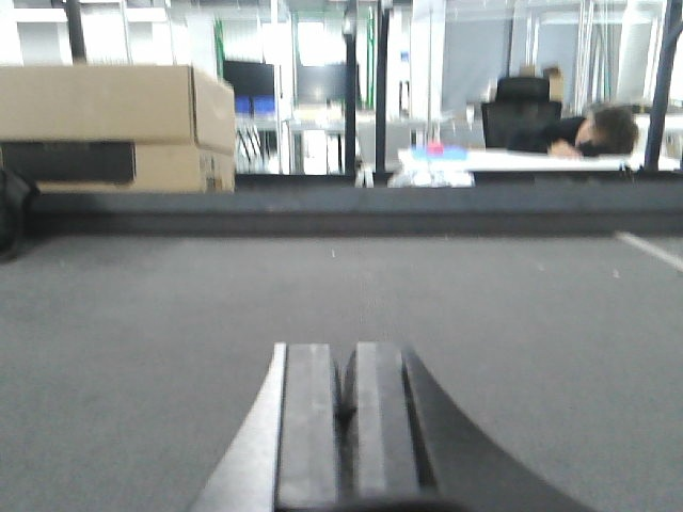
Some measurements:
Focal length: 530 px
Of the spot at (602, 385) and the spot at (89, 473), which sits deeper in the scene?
the spot at (602, 385)
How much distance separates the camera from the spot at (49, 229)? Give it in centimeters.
Looks like 93.9 centimeters.
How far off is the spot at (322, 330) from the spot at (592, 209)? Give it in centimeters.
Roughly 56.2 centimeters in a straight line.
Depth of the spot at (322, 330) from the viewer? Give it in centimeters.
Somewhere near 55.3 centimeters.
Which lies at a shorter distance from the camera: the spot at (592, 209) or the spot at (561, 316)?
The spot at (561, 316) is closer to the camera.
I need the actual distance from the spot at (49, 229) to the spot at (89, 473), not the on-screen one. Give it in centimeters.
That's roughly 70.7 centimeters.
